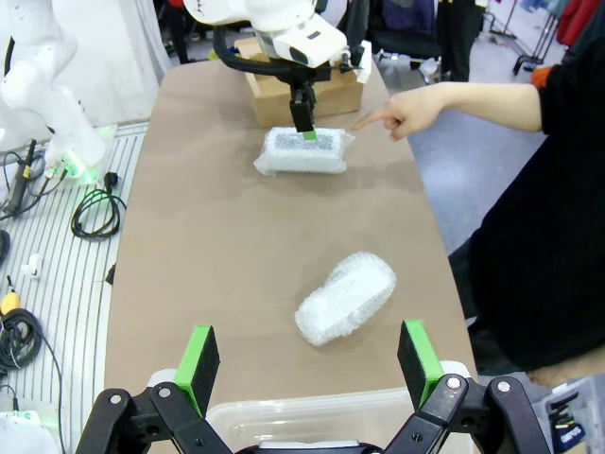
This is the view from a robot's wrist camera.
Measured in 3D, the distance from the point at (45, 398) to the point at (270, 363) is 21.3 inches.
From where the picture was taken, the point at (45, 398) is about 21.1 inches away.
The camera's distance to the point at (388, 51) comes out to 74.1 inches.
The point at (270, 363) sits 19.2 inches from the camera.
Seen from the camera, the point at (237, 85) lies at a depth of 32.4 inches.
